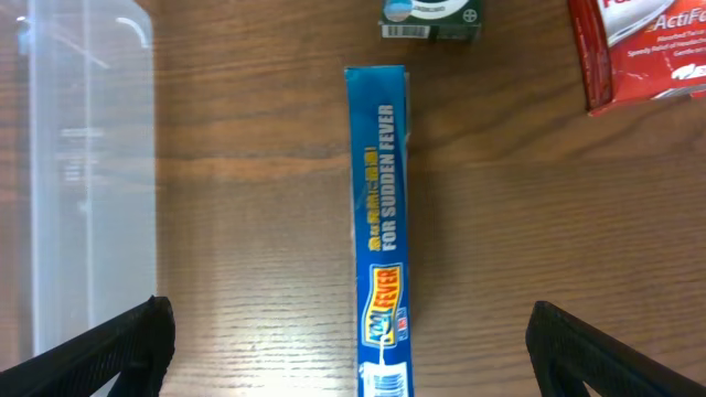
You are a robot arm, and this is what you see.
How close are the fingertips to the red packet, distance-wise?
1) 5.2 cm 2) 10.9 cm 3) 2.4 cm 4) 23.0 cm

4

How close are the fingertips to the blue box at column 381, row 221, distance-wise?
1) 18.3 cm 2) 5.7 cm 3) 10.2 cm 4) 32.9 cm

2

